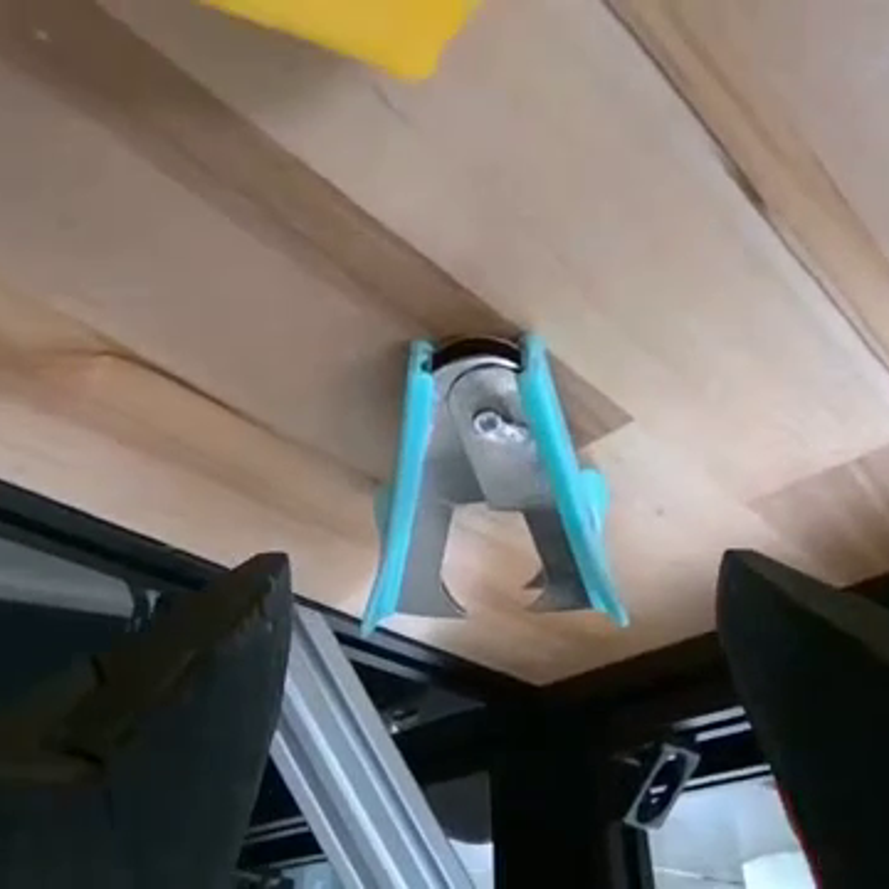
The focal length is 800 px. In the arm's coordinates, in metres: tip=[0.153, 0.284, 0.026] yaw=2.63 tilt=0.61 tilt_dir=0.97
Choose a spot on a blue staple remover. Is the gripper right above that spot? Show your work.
Blue staple remover: at (485, 433)
Going straight down, the gripper lands at: (520, 452)
Gap right in the picture ≈ -0.005 m
Gap up in the picture ≈ 0.003 m
Picture right, in the arm's axes = (cos(yaw), sin(yaw)) = (cos(2.63), sin(2.63)) = (-0.872, 0.490)
Picture up, in the arm's axes = (-sin(yaw), cos(yaw)) = (-0.490, -0.872)
Move = gap right · picture right + gap up · picture up = -0.005 · (-0.872, 0.490) + 0.003 · (-0.490, -0.872) = (0.003, -0.005) m
Target = tip + move = (0.153, 0.284) + (0.003, -0.005) = (0.156, 0.279) m
Length of the move = √(0.003² + (-0.005)²) = 0.006 m
Lined up (within 0.02 m)? 0.006 < 0.02, so yes
